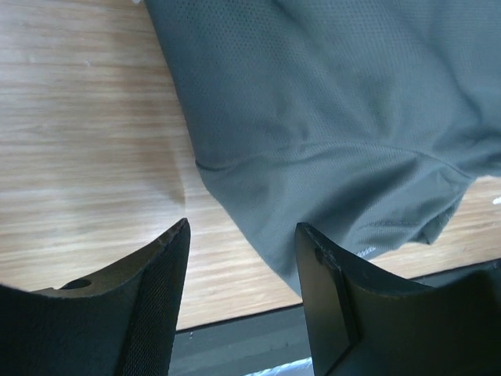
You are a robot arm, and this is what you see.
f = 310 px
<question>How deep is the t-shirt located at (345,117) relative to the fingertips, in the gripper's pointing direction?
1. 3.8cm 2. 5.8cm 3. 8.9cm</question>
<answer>1.</answer>
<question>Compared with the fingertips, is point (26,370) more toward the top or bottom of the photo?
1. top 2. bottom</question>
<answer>2.</answer>
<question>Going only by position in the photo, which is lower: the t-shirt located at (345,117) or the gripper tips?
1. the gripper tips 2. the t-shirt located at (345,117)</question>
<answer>1.</answer>
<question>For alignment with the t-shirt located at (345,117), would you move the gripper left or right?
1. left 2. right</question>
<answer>2.</answer>
